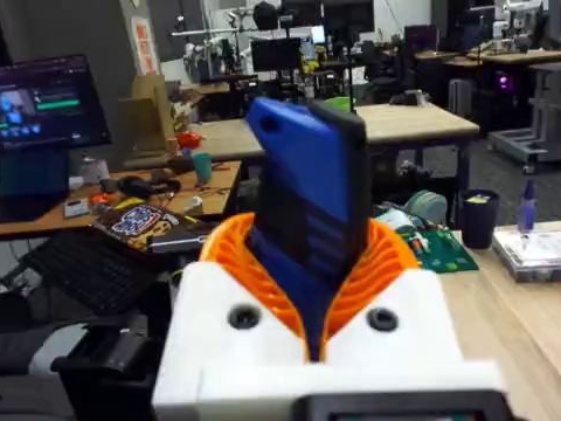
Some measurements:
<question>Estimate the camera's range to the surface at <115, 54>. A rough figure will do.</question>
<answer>2.7 m.</answer>
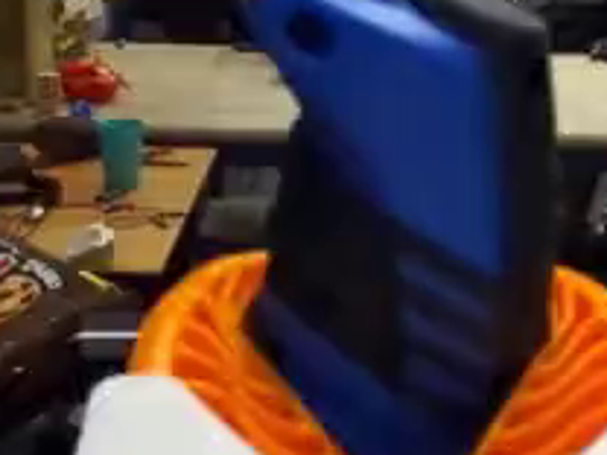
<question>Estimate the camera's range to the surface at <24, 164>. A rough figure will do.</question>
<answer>1.8 m.</answer>
